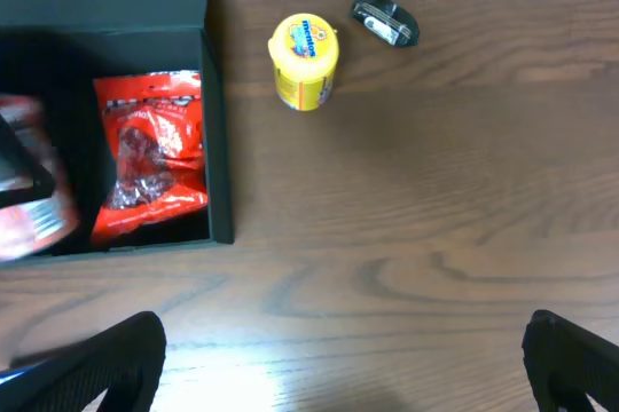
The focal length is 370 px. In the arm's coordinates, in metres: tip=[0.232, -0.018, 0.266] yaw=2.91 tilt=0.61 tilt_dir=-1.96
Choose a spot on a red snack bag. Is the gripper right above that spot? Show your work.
Red snack bag: pixel (150, 103)
Going straight down, the gripper lands at: (310, 288)
Error right in the picture ≈ -0.147 m
Error up in the picture ≈ 0.164 m
Picture right, in the arm's axes = (cos(yaw), sin(yaw)) = (cos(2.91), sin(2.91)) = (-0.973, 0.230)
Picture up, in the arm's axes = (-sin(yaw), cos(yaw)) = (-0.230, -0.973)
Move = error right × picture right + error up × picture up = -0.147 × (-0.973, 0.230) + 0.164 × (-0.230, -0.973) = (0.105, -0.193) m
Goal = tip + move = (0.232, -0.018) + (0.105, -0.193) = (0.337, -0.211) m
Length of the move = √(0.105² + (-0.193)²) = 0.220 m
Lined up (within 0.02 m)? 0.220 ≥ 0.02, so no
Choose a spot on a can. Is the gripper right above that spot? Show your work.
Can: pixel (303, 44)
Going straight down, the gripper lands at: (310, 288)
Error right in the picture ≈ -0.013 m
Error up in the picture ≈ 0.199 m
Picture right, in the arm's axes = (cos(yaw), sin(yaw)) = (cos(2.91), sin(2.91)) = (-0.973, 0.230)
Picture up, in the arm's axes = (-sin(yaw), cos(yaw)) = (-0.230, -0.973)
Move = error right × picture right + error up × picture up = -0.013 × (-0.973, 0.230) + 0.199 × (-0.230, -0.973) = (-0.033, -0.197) m
Goal = tip + move = (0.232, -0.018) + (-0.033, -0.197) = (0.199, -0.215) m
Length of the move = √((-0.033)² + (-0.197)²) = 0.200 m
Lined up (within 0.02 m)? 0.200 ≥ 0.02, so no
